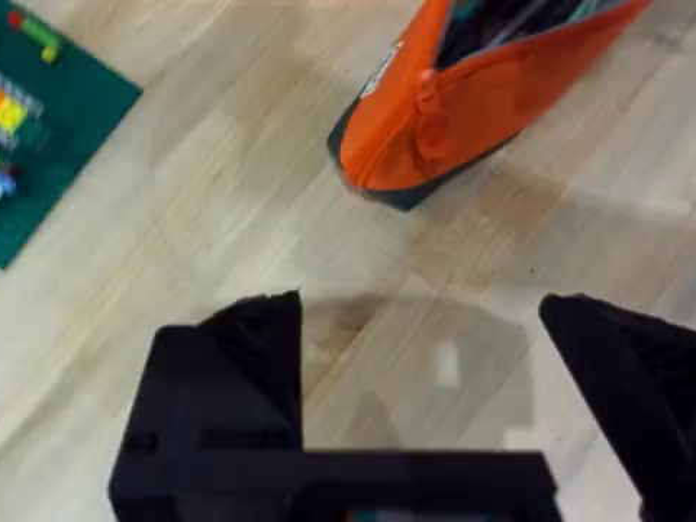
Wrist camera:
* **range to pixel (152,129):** 37.3 cm
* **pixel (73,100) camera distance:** 37.1 cm
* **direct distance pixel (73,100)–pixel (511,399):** 36.9 cm
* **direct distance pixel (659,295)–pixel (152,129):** 36.4 cm
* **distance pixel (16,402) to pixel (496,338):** 32.4 cm
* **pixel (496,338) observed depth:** 35.7 cm
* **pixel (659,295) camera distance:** 36.6 cm
